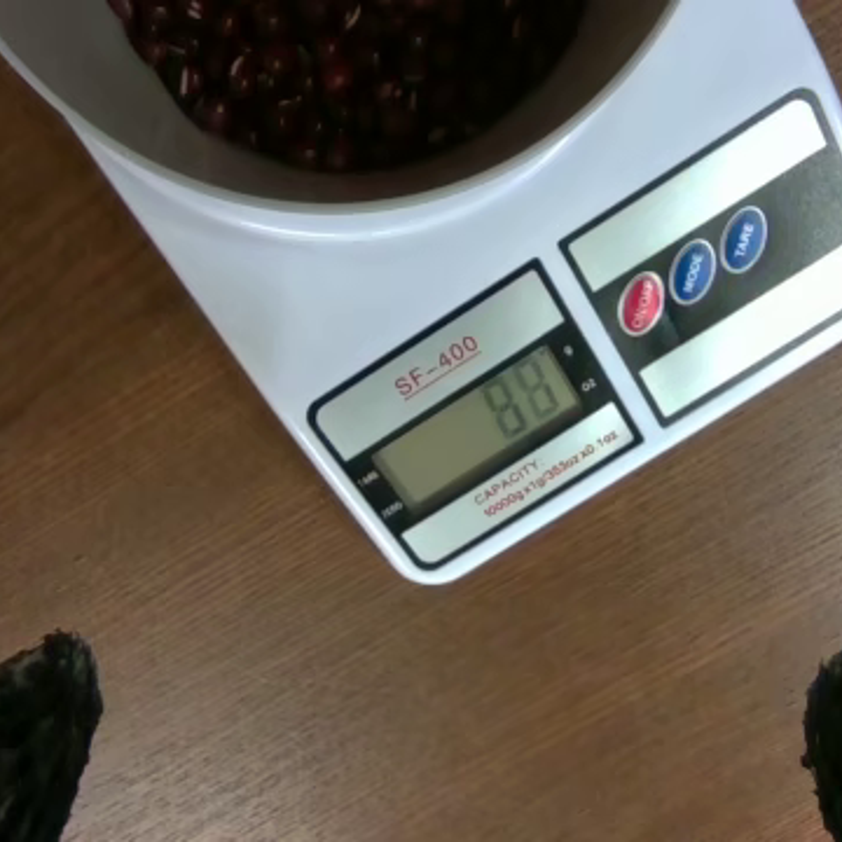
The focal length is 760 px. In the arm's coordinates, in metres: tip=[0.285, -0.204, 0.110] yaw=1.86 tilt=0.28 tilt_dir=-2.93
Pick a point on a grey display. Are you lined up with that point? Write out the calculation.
Grey display: pixel (504, 433)
Spot straight below the gripper: (455, 484)
Gap right in the picture: about 0.013 m
Gap up in the picture: about 0.014 m
Picture right, in the arm's axes = (cos(yaw), sin(yaw)) = (cos(1.86), sin(1.86)) = (-0.285, 0.958)
Picture up, in the arm's axes = (-sin(yaw), cos(yaw)) = (-0.958, -0.285)
Move = gap right * picture right + gap up * picture up = 0.013 * (-0.285, 0.958) + 0.014 * (-0.958, -0.285) = (-0.017, 0.008) m
Goal = tip + move = (0.285, -0.204) + (-0.017, 0.008) = (0.268, -0.196) m
Length of the move = sqrt((-0.017)^2 + 0.008^2) = 0.019 m
Lined up (within 0.02 m)? 0.019 < 0.02, so yes
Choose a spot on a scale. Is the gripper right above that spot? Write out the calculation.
Scale: pixel (747, 352)
Spot straight below the gripper: (455, 484)
Gap right in the picture: about 0.074 m
Gap up in the picture: about 0.034 m
Picture right, in the arm's axes = (cos(yaw), sin(yaw)) = (cos(1.86), sin(1.86)) = (-0.285, 0.958)
Picture up, in the arm's axes = (-sin(yaw), cos(yaw)) = (-0.958, -0.285)
Move = gap right * picture right + gap up * picture up = 0.074 * (-0.285, 0.958) + 0.034 * (-0.958, -0.285) = (-0.054, 0.061) m
Goal = tip + move = (0.285, -0.204) + (-0.054, 0.061) = (0.231, -0.143) m
Length of the move = sqrt((-0.054)^2 + 0.061^2) = 0.081 m
Lined up (within 0.02 m)? 0.081 >= 0.02, so no
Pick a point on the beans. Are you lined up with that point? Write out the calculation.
Beans: pixel (326, 68)
Spot straight below the gripper: (455, 484)
Gap right in the picture: about -0.026 m
Gap up in the picture: about 0.092 m
Picture right, in the arm's axes = (cos(yaw), sin(yaw)) = (cos(1.86), sin(1.86)) = (-0.285, 0.958)
Picture up, in the arm's axes = (-sin(yaw), cos(yaw)) = (-0.958, -0.285)
Move = gap right * picture right + gap up * picture up = -0.026 * (-0.285, 0.958) + 0.092 * (-0.958, -0.285) = (-0.081, -0.051) m
Goal = tip + move = (0.285, -0.204) + (-0.081, -0.051) = (0.204, -0.255) m
Length of the move = sqrt((-0.081)^2 + (-0.051)^2) = 0.096 m
Lined up (within 0.02 m)? 0.096 >= 0.02, so no
